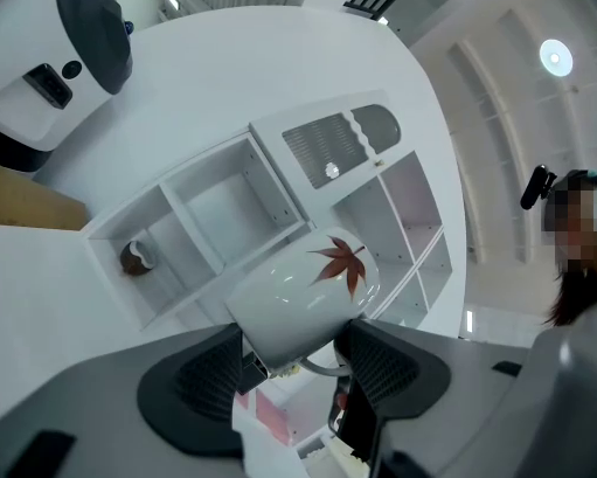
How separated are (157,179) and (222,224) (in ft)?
0.975

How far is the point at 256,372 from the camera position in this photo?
0.511 meters

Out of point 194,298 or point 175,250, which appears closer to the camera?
point 194,298

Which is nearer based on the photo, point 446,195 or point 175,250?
point 175,250

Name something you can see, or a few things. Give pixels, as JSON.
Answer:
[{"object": "red maple leaf", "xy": [341, 262]}]

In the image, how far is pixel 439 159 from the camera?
1202 mm

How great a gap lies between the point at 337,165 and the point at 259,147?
0.230 m

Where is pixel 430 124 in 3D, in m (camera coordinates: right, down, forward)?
(1.182, -1.022, 1.204)

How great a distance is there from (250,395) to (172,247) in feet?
2.078

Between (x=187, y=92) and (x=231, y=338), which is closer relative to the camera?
(x=231, y=338)

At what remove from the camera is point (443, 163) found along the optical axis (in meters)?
1.225

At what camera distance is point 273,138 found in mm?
423

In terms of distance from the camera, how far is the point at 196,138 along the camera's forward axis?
0.577 metres

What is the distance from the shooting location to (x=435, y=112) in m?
1.285

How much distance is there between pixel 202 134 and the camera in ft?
1.919

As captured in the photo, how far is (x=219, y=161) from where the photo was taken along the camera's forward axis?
44.1 centimetres

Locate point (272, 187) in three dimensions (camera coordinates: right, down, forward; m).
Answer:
(-0.072, -0.145, 0.480)

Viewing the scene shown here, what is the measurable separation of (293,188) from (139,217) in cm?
45.1
